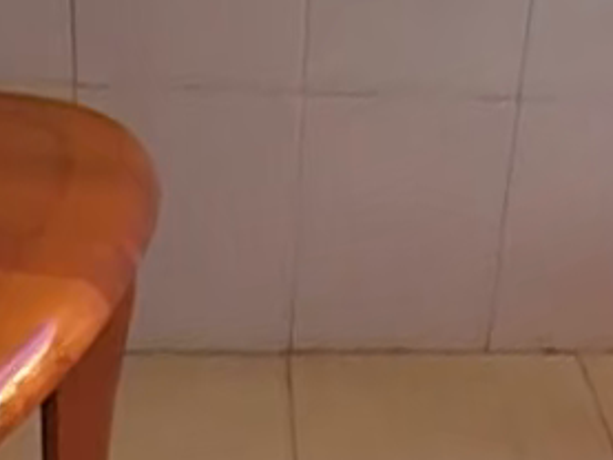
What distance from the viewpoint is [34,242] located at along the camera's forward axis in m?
0.762

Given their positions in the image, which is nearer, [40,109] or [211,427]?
[40,109]

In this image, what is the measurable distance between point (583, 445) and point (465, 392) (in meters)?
0.121

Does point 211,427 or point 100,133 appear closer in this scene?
point 100,133

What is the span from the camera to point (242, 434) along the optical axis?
1.199 m

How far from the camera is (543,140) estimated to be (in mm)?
1322

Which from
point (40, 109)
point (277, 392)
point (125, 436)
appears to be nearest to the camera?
point (40, 109)

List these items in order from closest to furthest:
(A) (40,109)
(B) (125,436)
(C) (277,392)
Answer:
(A) (40,109) → (B) (125,436) → (C) (277,392)

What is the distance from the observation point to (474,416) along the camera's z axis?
1.274 metres

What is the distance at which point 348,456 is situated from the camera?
122.8 centimetres

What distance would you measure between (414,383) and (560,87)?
0.314 metres

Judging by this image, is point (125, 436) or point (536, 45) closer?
point (125, 436)

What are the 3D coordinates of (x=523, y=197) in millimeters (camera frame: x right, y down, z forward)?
(216, -32, 1361)

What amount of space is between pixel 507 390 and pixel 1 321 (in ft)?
2.350

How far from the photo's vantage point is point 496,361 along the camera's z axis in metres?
1.343

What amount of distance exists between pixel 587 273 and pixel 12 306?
83.6cm

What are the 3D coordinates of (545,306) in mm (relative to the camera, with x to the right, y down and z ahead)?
(251, 81, 1437)

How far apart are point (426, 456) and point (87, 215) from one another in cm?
56.7

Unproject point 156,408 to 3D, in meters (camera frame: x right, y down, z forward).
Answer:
(-0.127, 0.151, 1.188)

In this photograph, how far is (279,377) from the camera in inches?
50.68

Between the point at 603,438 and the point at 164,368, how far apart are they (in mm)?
409

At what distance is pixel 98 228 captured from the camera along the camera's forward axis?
2.472 feet

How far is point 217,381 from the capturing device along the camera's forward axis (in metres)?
1.249
